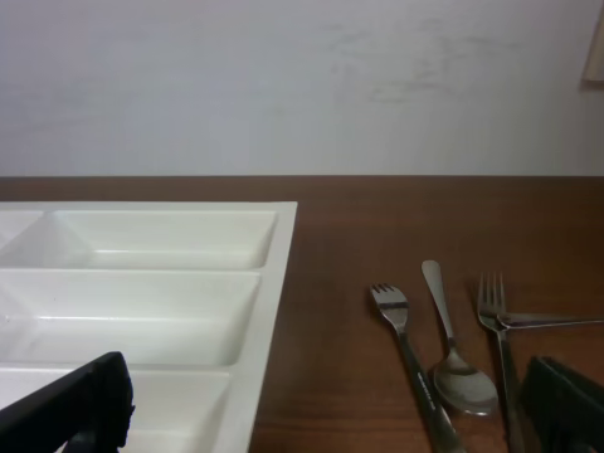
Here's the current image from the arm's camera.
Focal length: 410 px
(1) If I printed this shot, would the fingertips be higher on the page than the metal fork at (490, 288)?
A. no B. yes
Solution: A
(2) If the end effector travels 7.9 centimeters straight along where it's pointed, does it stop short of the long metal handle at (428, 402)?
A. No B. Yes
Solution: B
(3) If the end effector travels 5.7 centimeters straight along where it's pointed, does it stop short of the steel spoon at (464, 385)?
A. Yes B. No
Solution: A
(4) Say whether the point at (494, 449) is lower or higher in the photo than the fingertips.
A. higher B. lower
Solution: B
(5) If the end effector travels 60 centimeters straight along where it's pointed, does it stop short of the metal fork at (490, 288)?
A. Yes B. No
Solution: B
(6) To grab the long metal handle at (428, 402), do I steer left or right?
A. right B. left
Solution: A
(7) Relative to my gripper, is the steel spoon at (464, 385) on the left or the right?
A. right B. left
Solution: A
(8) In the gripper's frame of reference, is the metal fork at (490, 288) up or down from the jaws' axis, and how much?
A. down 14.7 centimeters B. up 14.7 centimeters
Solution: A
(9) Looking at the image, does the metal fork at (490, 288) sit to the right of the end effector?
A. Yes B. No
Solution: A
